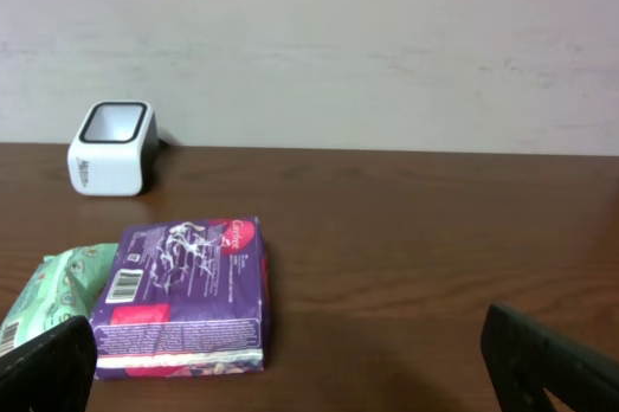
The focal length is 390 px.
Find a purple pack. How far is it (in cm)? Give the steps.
Pixel: (180, 315)
Opposite edges: (99, 301), (267, 295)
Size in pixels = √((267 - 99)² + (301 - 295)²) = 168 px
Physical size ≈ 11.1 cm
Depth = focal length · physical size / size in pixels = 390 · 11.1 / 168 = 25.8 cm
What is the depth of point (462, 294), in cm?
33.7
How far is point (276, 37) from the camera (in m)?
0.523
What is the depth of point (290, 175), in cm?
52.7
